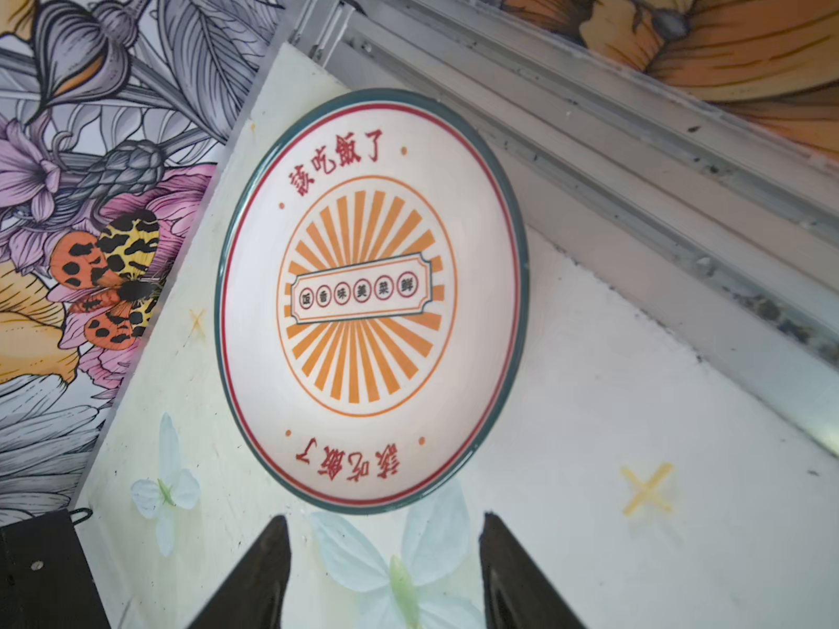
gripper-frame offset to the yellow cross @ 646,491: 9.9 centimetres to the right / 2.0 centimetres down / 3.0 centimetres forward
